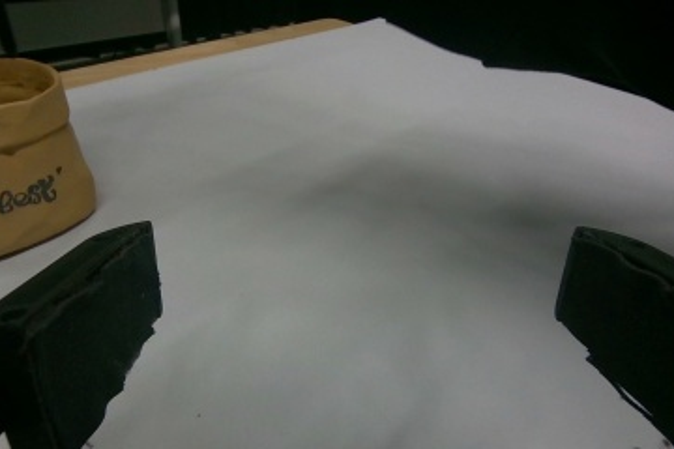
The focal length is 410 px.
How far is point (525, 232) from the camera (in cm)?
26.3
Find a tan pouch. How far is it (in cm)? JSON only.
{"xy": [6, 174], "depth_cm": 18.8}
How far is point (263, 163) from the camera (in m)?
0.299
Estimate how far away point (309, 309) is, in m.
0.201
